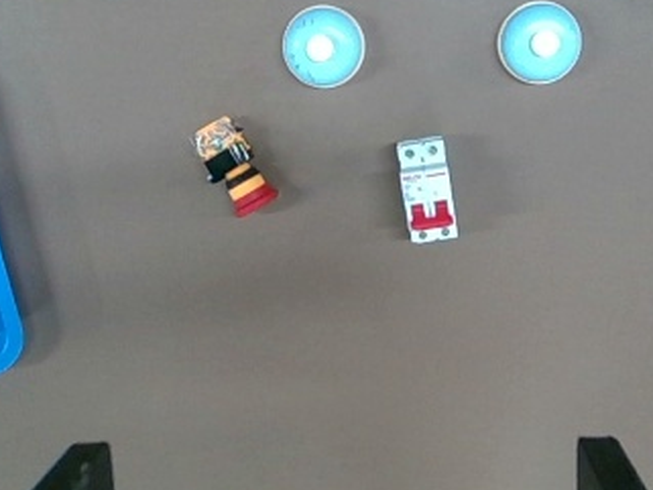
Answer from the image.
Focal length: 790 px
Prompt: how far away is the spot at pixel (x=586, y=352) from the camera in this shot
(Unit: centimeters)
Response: 66.2 centimeters

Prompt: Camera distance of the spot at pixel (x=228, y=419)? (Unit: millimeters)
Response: 715 millimeters

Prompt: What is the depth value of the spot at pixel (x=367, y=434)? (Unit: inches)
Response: 27.7 inches

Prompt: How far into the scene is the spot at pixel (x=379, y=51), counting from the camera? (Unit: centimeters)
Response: 61.3 centimeters

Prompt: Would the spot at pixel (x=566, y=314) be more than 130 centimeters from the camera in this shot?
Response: no

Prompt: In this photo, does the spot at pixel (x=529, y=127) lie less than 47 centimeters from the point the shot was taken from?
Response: no

